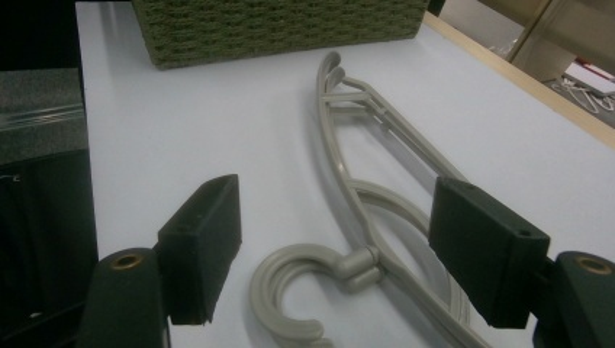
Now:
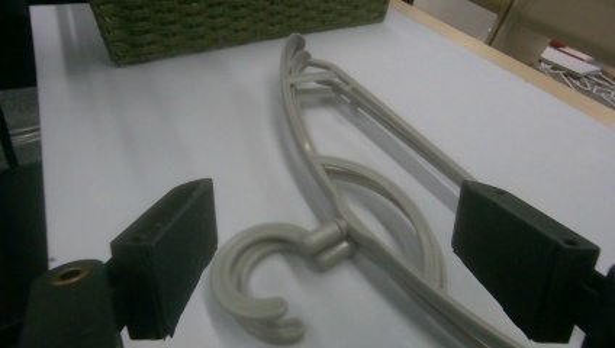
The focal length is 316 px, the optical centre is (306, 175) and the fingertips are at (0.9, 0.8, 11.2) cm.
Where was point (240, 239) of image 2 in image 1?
[276, 258]
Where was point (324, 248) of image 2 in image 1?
[356, 273]
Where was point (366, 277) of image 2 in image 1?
[392, 303]
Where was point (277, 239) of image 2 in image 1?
[311, 260]
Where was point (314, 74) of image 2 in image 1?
[349, 94]
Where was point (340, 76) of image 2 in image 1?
[374, 97]
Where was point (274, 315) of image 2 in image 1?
[311, 337]
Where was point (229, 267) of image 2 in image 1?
[267, 285]
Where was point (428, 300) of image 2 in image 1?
[449, 330]
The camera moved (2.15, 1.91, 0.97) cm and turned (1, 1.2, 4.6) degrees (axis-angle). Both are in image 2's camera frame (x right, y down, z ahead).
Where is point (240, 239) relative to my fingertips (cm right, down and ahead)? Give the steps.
Same point in image 1: (276, 258)
Lens distortion: small
Without the rotation = (276, 258) rotated by (-1, -1.2, -4.6) degrees = (276, 267)
Parallax in x = 276 - 240 = 36 px
Pixels from centre = 276 - 306 = -30 px
Depth = (focal length · move right - pixels from centre · move ahead) / parallax = (316 · 2.15 - (-30) · 0.97) / 36 = (679.4 - (-29.1)) / 36 = 708.5 / 36 = 19.7 cm
Right of the camera = (x - centre x) · depth / focal length = (240 - 306) · 19.7 / 316 = -4.1 cm
Down from the camera = (y - centre y) · depth / focal length = (239 - 175) · 19.7 / 316 = 4.0 cm
From the fingertips = (right, down, depth) - fingertips = (-4.1, 4.0, 19.7) - (0.9, 0.8, 11.2) = (-5.0, 3.2, 8.5) cm
Would closing now pinch that exact spot? no
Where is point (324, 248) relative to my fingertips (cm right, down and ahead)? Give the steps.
Same point in image 1: (356, 273)
Lens distortion: small
Without the rotation = (356, 273) rotated by (-1, -1.2, -4.6) degrees = (357, 275)
Parallax in x = 357 - 324 = 33 px
Pixels from centre = 357 - 306 = 51 px
Depth = (focal length · move right - pixels from centre · move ahead) / parallax = (316 · 2.15 - 51 · 0.97) / 33 = (679.4 - 49.47) / 33 = 629.93 / 33 = 19.1 cm
Right of the camera = (x - centre x) · depth / focal length = (324 - 306) · 19.1 / 316 = 1.1 cm
Down from the camera = (y - centre y) · depth / focal length = (248 - 175) · 19.1 / 316 = 4.4 cm
From the fingertips = (right, down, depth) - fingertips = (1.1, 4.4, 19.1) - (0.9, 0.8, 11.2) = (0.2, 3.6, 7.9) cm
Would closing now pinch that exact spot? no
